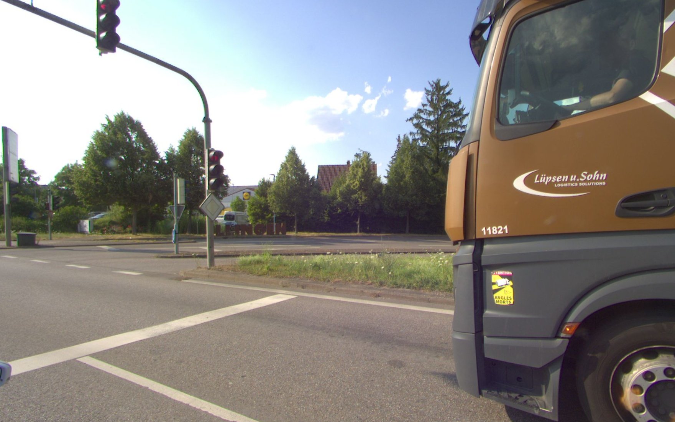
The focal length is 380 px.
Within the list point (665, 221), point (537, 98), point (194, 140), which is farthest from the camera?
point (194, 140)

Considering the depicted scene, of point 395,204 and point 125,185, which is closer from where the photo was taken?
point 125,185

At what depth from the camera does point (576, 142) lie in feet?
7.74

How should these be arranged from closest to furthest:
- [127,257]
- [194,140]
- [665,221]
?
1. [665,221]
2. [127,257]
3. [194,140]

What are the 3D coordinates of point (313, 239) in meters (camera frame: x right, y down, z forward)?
(-2.03, 2.40, 32.43)

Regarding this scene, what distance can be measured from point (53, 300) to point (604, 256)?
8748mm

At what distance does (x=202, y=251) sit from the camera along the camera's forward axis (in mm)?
20535

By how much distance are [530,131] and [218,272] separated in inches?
357

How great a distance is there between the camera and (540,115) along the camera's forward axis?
99.6 inches

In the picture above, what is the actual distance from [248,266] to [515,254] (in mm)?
8866

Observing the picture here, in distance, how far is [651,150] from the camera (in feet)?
7.02

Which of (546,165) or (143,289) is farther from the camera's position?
(143,289)

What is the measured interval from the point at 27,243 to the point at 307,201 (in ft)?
71.2

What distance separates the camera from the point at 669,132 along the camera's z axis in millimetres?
2094

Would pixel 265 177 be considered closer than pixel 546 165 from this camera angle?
No

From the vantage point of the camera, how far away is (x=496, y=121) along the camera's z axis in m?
2.67

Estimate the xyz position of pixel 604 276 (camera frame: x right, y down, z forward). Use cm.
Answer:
(160, 38, 222)

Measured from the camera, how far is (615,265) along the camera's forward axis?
2.21 m

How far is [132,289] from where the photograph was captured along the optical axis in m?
8.45

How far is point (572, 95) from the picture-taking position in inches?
93.3

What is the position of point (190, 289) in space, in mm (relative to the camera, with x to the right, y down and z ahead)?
(-3247, 1673, 8347)

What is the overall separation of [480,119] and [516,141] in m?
0.30

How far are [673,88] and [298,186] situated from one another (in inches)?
1368
